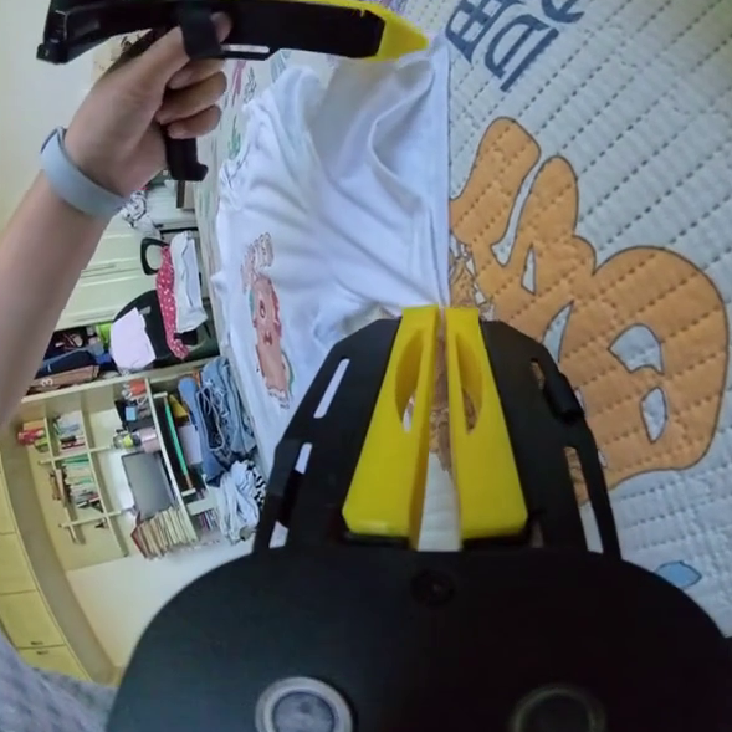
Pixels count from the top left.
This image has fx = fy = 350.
Input: Let me know the depth of pixel (x=272, y=331).
(A) 42 centimeters
(B) 27 centimeters
Output: A
Input: does pixel (x=405, y=274) exceed 7.3 centimeters in distance from the camera
(A) Yes
(B) No
Output: A
Input: Can you tell how far pixel (x=655, y=438) is from the camera?
(A) 9 centimeters
(B) 34 centimeters
(C) 18 centimeters
Output: A
Input: checking depth order, pixel (x=329, y=133) or pixel (x=527, y=75) nearer the camera?
(A) pixel (x=527, y=75)
(B) pixel (x=329, y=133)
Output: A
Input: Pixel (x=469, y=269) and pixel (x=272, y=331): distance?
(A) 49 centimeters
(B) 75 centimeters
(C) 21 centimeters
(D) 32 centimeters
Output: D
Input: Pixel (x=469, y=269) is how far from the camera?
(A) 21 centimeters
(B) 32 centimeters
(C) 14 centimeters
Output: C
Input: distance camera pixel (x=228, y=182)
(A) 53 centimeters
(B) 396 centimeters
(C) 202 centimeters
(D) 103 centimeters
Output: A
Input: how far is pixel (x=329, y=133) from pixel (x=655, y=438) in real life
(A) 26 centimeters
(B) 48 centimeters
Output: A
